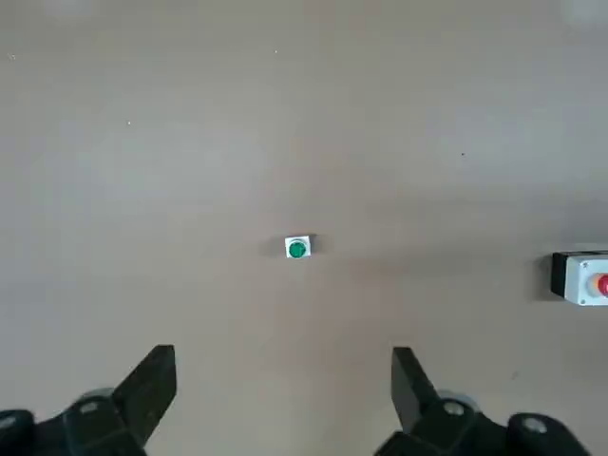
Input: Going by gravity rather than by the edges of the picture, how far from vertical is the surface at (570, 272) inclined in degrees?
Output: 11°
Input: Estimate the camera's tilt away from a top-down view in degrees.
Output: 7°
